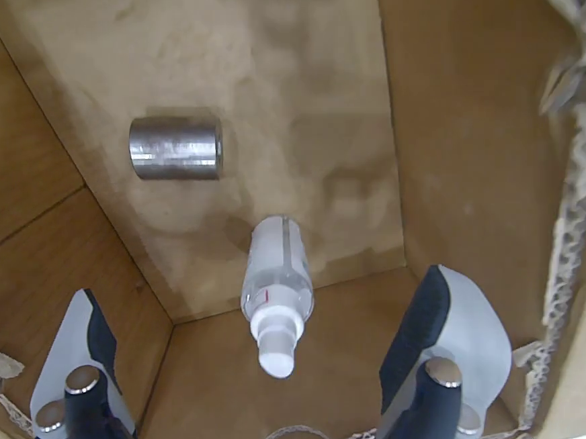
Always grabbing the leftmost remaining item in view, which of the spray bottle located at 277,268 or the metal cylinder located at 175,148 gets picked second? -> the spray bottle
Which would be the incorrect pick if the instruction was 'take the one on the left in this view', the spray bottle located at 277,268 or the metal cylinder located at 175,148? -> the spray bottle
